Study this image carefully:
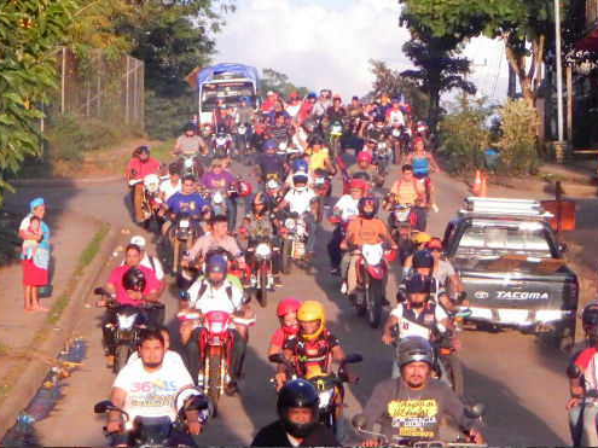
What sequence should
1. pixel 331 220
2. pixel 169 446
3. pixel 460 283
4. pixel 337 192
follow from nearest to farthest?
1. pixel 169 446
2. pixel 460 283
3. pixel 331 220
4. pixel 337 192

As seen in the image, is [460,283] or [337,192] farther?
[337,192]

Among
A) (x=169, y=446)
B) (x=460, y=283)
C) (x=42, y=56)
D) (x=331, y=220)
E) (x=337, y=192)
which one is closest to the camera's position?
(x=169, y=446)

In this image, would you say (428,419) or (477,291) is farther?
(477,291)

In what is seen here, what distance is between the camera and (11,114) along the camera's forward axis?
38.2 feet

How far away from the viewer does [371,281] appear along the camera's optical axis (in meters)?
16.6

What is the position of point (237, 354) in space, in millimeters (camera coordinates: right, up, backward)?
(-613, -1299, -12405)

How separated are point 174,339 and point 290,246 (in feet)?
14.8

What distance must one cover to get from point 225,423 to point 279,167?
13.1 metres

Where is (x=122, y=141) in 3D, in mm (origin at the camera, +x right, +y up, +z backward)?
(-5639, 2626, -39830)

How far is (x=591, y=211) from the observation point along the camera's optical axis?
1066 inches

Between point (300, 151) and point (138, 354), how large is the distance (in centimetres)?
1816

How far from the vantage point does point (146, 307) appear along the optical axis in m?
12.8

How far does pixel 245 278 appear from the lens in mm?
16295

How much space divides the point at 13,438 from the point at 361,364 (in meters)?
4.76

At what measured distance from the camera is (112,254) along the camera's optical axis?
72.4 ft

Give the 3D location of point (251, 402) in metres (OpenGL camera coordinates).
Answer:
(-0.48, -1.82, -12.66)

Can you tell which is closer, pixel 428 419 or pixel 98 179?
pixel 428 419

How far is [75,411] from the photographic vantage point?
483 inches

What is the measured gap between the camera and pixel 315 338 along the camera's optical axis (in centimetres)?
1034

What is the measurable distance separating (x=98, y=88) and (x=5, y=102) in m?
28.3

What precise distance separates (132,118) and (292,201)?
24.1 metres

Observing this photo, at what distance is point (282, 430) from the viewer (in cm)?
682
